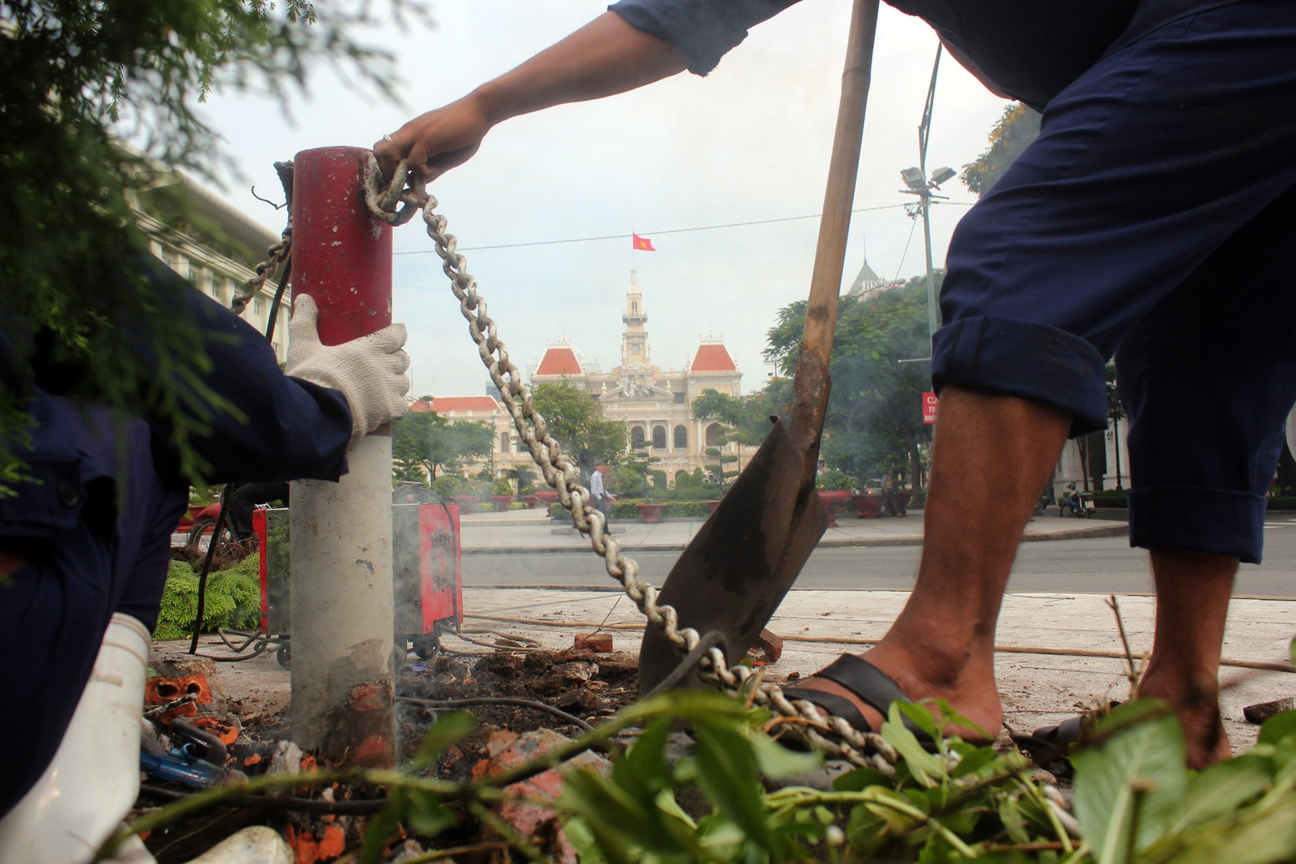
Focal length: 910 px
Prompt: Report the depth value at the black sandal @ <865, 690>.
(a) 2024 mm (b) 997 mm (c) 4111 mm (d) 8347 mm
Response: (b)

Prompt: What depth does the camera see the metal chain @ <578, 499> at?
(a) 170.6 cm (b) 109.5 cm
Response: (b)

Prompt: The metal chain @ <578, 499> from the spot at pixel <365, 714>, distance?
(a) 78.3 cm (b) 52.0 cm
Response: (b)

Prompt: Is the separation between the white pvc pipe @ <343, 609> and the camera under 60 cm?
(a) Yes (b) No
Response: (b)

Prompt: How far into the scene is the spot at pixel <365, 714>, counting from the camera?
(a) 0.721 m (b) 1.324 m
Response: (b)

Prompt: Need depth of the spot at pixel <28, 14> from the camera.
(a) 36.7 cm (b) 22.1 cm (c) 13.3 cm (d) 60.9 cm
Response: (d)

